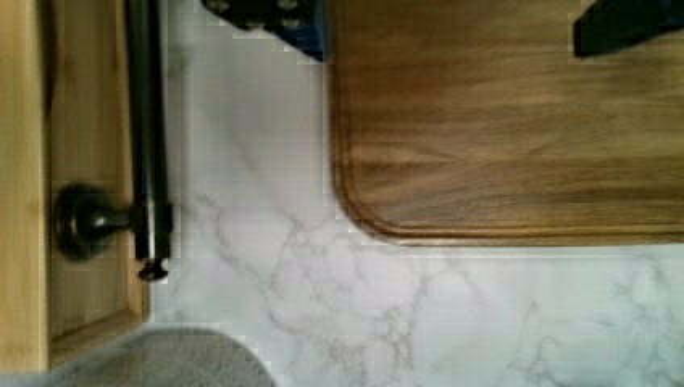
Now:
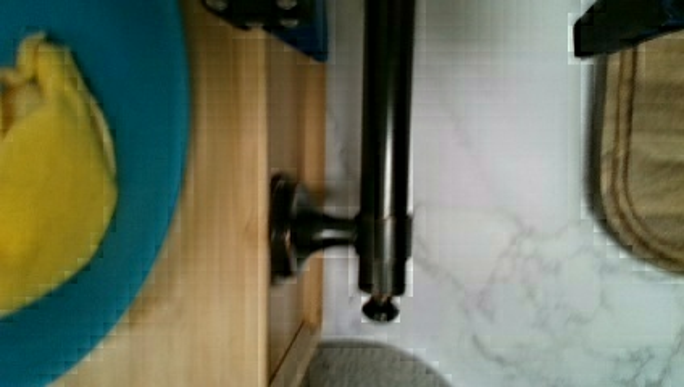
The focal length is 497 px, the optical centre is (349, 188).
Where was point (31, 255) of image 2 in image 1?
out of view
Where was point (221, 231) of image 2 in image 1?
[14, 207]
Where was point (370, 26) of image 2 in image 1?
[132, 80]
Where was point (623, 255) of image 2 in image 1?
[367, 237]
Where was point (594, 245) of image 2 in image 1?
[346, 232]
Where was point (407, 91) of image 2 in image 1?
[158, 118]
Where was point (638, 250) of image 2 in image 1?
[364, 227]
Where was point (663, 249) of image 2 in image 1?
[384, 226]
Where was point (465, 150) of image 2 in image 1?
[249, 170]
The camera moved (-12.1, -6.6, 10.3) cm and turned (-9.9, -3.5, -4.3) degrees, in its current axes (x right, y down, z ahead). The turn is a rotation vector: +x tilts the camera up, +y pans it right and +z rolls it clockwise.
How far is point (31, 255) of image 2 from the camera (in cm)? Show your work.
Match in image 1: out of view, so can't triangulate
Depth ≈ 15.3 cm
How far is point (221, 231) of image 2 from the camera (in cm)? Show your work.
Match in image 1: (14, 207)
Lens distortion: small
Without the rotation = (14, 207) rotated by (9.9, 3.5, 4.3) degrees = (55, 98)
Shift in x = 55 - 221 = -166 px
Pixels from centre = 55 - 349 = -294 px
Depth = (focal length · move right - pixels from centre · move ahead) / shift = (497 · (-12.1) - (-294) · 10.3) / (-166) = (-6013.7 - (-3028.2)) / (-166) = -2985.5 / (-166) = 18.0 cm
